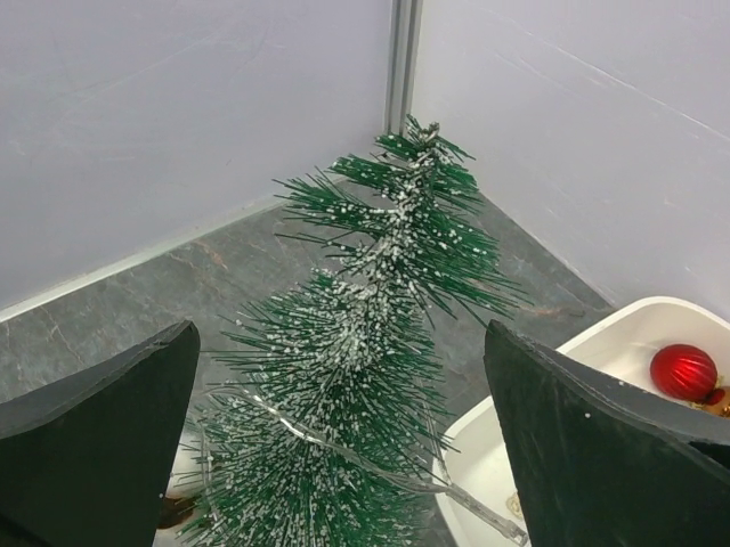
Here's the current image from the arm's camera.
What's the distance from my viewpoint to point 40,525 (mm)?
roughly 72 mm
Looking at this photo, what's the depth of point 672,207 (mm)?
roughly 502 mm
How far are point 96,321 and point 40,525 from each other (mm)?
roughly 570 mm
